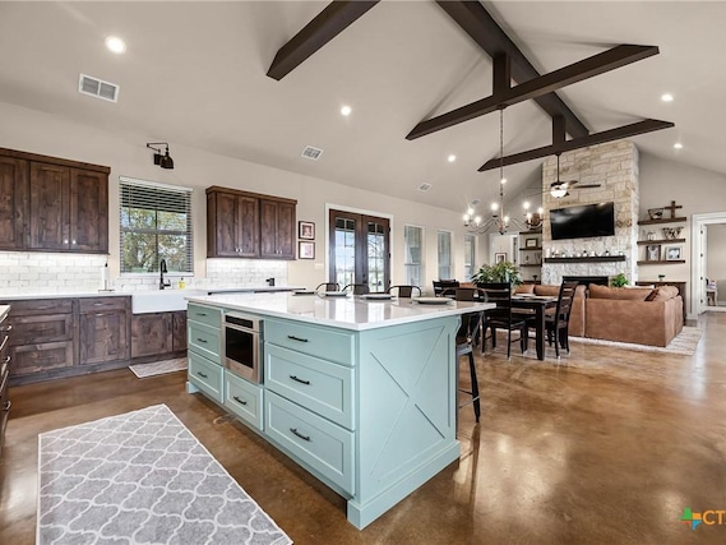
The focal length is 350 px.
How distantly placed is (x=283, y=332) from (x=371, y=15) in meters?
3.89

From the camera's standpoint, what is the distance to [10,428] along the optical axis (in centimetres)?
276

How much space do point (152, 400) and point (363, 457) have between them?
2.52 m

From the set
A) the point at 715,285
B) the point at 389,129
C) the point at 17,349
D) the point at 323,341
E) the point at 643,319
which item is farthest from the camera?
the point at 715,285

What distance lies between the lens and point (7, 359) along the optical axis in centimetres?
260

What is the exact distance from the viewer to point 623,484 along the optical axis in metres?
1.85

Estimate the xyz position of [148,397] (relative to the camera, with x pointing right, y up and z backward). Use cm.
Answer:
(-197, -116, -332)

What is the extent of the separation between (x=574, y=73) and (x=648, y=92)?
1.74 metres

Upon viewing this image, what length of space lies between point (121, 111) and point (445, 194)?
701 centimetres

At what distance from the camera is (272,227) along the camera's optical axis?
19.1 ft

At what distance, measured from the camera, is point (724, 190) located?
296 inches

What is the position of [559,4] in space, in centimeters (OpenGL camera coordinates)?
(209, 285, -359)

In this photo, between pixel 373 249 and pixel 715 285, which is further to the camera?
pixel 715 285

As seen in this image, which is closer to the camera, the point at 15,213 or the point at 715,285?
the point at 15,213

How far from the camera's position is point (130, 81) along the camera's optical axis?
410 cm

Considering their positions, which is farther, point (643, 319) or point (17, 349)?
point (643, 319)

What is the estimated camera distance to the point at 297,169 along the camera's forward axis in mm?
6540

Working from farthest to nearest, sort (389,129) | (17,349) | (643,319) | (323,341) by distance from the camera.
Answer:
(389,129) → (643,319) → (17,349) → (323,341)

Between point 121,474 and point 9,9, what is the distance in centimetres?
398

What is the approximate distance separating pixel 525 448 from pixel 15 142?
19.6 feet

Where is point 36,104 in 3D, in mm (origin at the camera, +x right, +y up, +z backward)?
(-3719, 1926, -4176)

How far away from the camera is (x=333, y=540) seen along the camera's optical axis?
154 cm

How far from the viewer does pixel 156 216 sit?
512 centimetres
